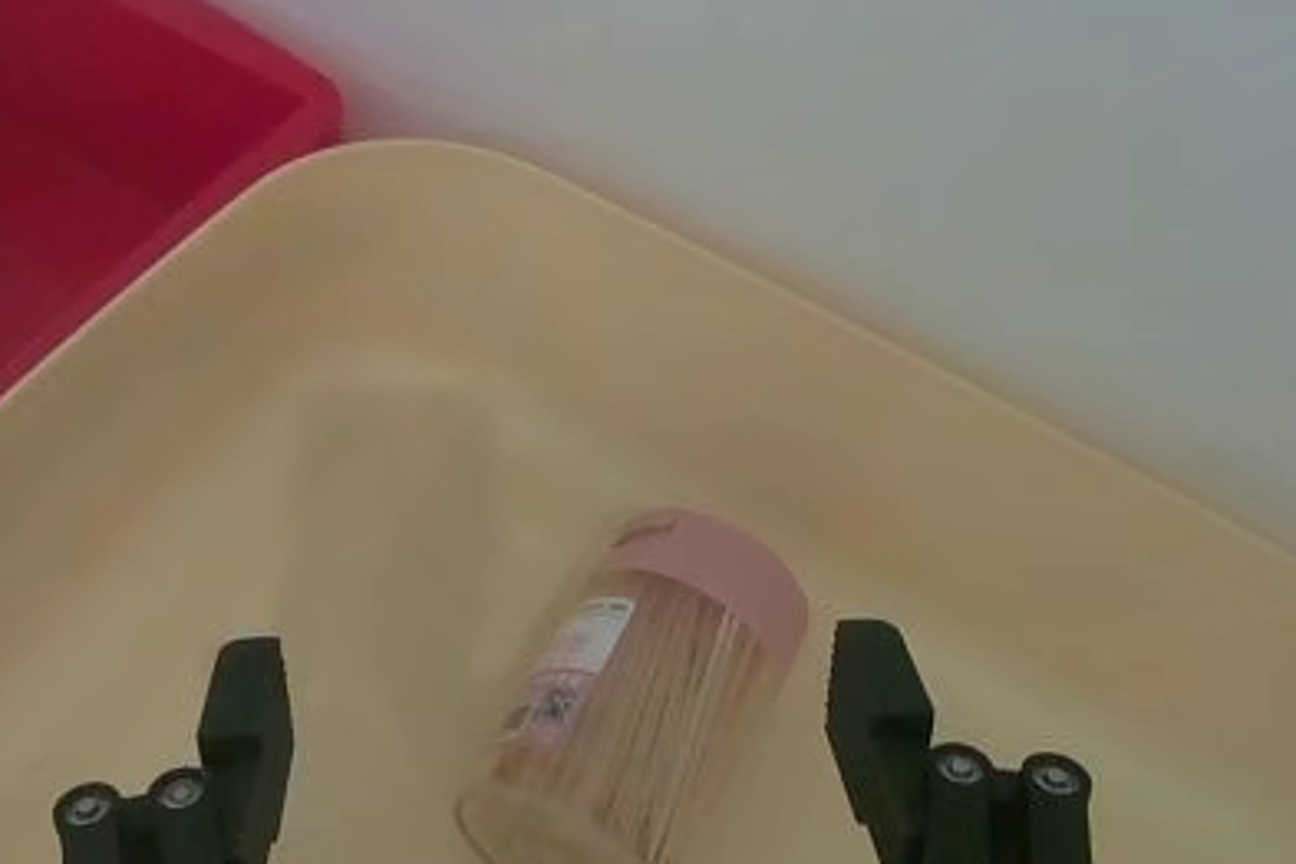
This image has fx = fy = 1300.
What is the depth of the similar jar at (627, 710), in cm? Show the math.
Actual size: about 4.6 cm
Edges: (534, 660), (731, 767)
Size in pixels = sqrt((731 - 534)^2 + (767 - 660)^2) = 224 px
Depth = focal length * actual size / size in pixels = 1300 * 4.6 / 224 = 26.7 cm
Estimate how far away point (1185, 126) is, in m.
0.25
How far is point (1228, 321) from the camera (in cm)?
26.7
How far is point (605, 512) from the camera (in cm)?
33.8
